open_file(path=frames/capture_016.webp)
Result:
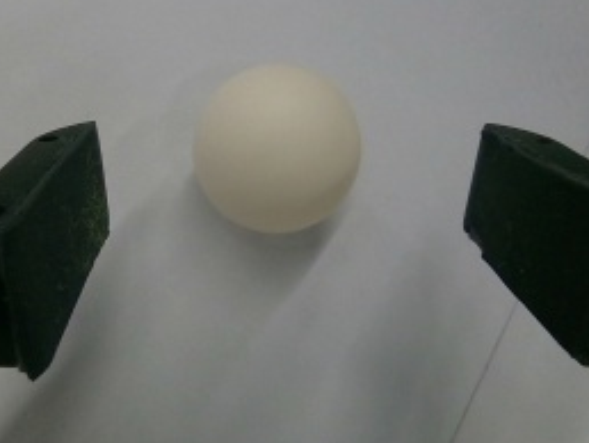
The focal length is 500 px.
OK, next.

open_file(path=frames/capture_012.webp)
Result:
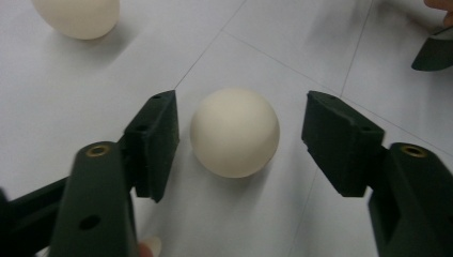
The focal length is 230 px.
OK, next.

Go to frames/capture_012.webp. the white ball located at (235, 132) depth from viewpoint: 8.8 centimetres.
